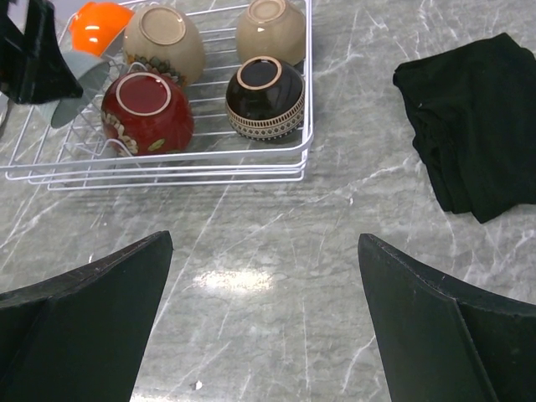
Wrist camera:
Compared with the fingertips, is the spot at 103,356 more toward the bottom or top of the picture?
The spot at 103,356 is closer to the bottom edge than the fingertips.
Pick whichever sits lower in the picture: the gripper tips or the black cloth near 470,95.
The gripper tips are lower in the picture.
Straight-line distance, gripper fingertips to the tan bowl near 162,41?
About 14.7 inches straight-line.
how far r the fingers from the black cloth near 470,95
14.2 inches.
